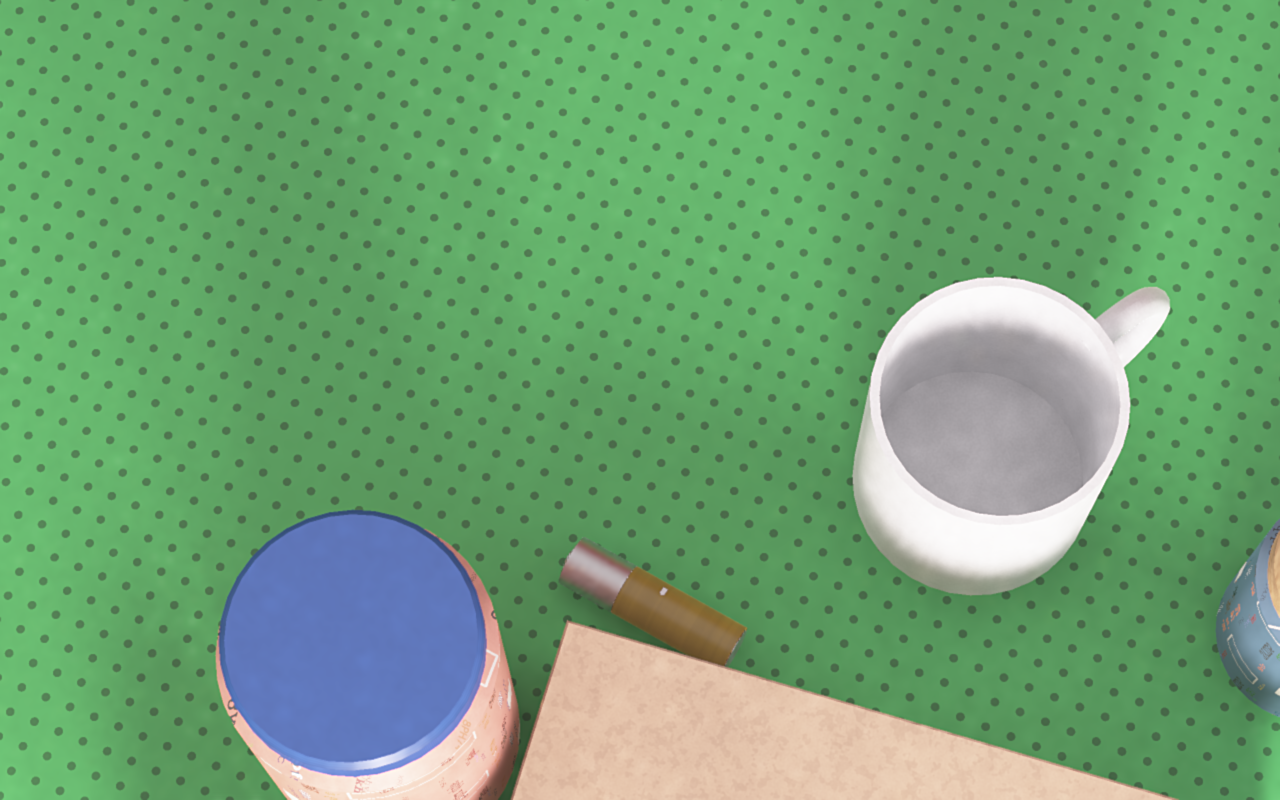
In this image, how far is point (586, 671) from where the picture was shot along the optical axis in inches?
37.63

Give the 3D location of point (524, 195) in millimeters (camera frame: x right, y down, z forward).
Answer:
(-42, -74, 1077)

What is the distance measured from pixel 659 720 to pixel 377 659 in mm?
117

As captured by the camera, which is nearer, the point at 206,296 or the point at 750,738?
the point at 750,738

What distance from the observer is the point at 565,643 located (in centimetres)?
95.8

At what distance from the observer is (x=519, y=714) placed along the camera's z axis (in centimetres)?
102.0

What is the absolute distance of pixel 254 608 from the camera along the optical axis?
2.878ft

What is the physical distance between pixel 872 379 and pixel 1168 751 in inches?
6.89

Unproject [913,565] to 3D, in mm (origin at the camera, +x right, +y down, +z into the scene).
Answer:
(94, 57, 1017)

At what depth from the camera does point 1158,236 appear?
106.9cm

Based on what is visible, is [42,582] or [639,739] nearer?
[639,739]

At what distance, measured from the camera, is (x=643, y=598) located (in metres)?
1.01

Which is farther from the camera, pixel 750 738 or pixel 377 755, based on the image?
pixel 750 738

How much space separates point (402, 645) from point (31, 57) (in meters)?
0.34

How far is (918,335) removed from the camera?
98.8 cm

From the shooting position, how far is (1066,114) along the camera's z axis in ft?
3.56

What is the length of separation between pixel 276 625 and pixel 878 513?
0.23m
